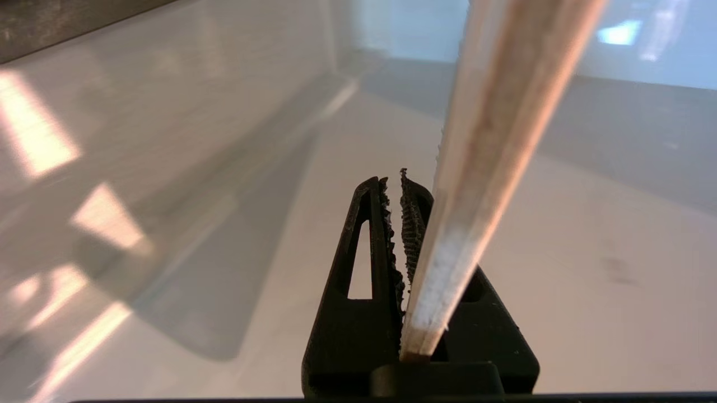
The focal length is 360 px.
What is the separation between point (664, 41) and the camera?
0.42m

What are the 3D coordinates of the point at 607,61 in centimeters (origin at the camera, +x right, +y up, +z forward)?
(32.3, 18.7, 46.6)

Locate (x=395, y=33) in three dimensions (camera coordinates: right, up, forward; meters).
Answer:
(0.059, 0.278, 0.586)

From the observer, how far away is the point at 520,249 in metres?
0.31

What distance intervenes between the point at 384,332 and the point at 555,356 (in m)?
0.22

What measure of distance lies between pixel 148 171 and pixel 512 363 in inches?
13.46

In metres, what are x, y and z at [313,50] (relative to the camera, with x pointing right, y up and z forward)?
(-0.064, 0.216, 0.508)

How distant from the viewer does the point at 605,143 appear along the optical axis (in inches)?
15.62

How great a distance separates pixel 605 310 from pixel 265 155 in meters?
0.35

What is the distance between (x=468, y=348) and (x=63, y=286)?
1.104 ft

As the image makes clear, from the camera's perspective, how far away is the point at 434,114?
48.3cm

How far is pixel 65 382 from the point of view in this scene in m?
0.26

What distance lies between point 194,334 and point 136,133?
0.17 m

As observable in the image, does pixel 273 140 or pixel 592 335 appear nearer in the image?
pixel 592 335

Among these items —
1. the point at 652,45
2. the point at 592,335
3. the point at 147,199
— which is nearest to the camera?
the point at 592,335

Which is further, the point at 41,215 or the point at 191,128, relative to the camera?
the point at 191,128

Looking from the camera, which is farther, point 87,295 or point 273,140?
point 273,140

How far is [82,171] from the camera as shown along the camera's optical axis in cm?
27.6

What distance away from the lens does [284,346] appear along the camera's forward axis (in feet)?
0.86

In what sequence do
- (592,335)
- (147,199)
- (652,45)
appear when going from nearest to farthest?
(592,335), (147,199), (652,45)

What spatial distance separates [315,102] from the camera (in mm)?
509

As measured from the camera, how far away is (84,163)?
0.905 ft

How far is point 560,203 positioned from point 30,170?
42.7 cm
